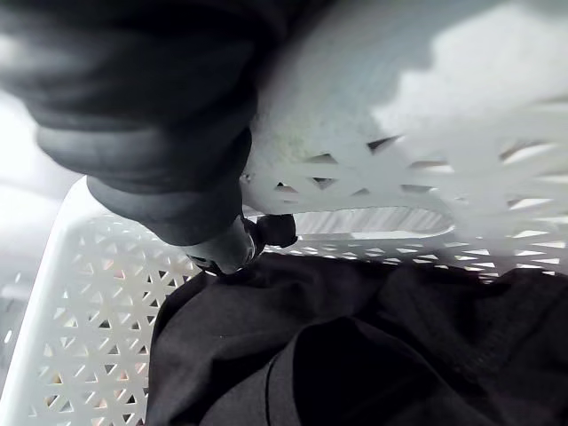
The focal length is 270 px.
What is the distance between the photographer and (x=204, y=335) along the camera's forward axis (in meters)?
0.140

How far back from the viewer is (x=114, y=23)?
3.4 cm

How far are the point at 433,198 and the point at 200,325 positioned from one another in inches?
5.01

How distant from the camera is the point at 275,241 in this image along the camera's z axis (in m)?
0.111

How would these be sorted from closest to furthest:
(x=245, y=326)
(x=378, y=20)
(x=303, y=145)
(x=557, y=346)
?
(x=378, y=20) → (x=303, y=145) → (x=557, y=346) → (x=245, y=326)

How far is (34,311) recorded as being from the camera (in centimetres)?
13.4

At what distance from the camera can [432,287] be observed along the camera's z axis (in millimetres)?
124

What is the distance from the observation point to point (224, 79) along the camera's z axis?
4.5 cm

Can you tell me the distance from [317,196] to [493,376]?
9.9cm

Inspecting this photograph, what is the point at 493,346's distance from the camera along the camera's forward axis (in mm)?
104

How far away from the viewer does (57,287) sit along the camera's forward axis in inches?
5.50

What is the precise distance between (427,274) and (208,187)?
0.115m

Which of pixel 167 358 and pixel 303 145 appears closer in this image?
pixel 303 145

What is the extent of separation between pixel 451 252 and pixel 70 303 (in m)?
0.189

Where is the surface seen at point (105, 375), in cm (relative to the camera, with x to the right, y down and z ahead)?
(-10.2, 9.1, 15.8)

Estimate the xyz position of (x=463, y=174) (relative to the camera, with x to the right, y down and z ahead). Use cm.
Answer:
(4.3, -1.1, 6.2)

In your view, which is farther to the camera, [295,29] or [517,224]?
[517,224]

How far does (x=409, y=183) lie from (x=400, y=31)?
1.50 inches

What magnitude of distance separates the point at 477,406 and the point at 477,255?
5.9 centimetres

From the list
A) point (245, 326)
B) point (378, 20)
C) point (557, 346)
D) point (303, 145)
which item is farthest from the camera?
point (245, 326)

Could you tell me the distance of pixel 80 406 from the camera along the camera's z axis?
0.149 m

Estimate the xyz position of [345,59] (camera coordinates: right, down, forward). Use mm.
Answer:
(12, -28, 45)
